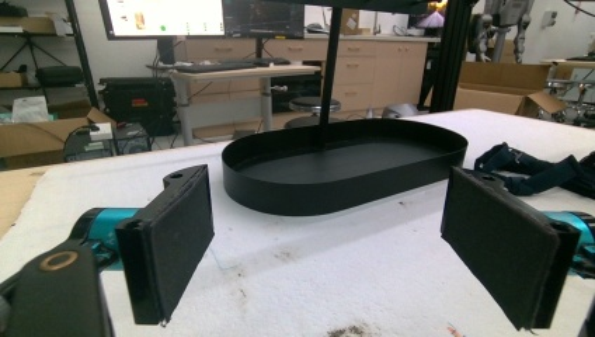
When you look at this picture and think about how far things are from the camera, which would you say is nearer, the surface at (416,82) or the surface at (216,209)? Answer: The surface at (216,209).
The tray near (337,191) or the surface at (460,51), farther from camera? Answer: The surface at (460,51).
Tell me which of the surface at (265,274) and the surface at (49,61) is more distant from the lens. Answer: The surface at (49,61).
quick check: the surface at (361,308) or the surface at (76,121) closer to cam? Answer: The surface at (361,308).
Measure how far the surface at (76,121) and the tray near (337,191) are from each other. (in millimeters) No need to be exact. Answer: 2311 mm.
